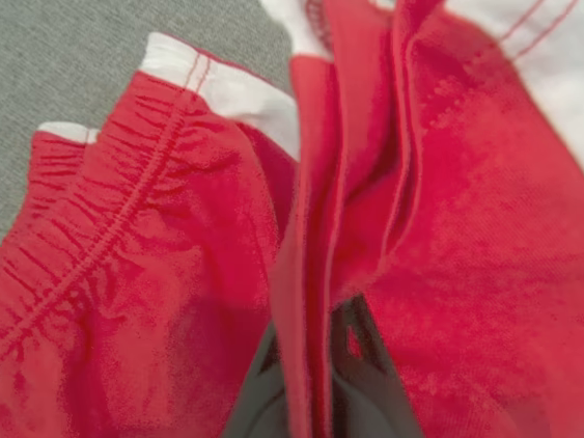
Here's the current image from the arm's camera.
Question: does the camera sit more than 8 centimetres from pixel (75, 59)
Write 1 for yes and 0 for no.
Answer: 1

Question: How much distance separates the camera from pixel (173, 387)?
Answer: 14.5 centimetres.

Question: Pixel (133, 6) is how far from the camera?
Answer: 19.3 centimetres.

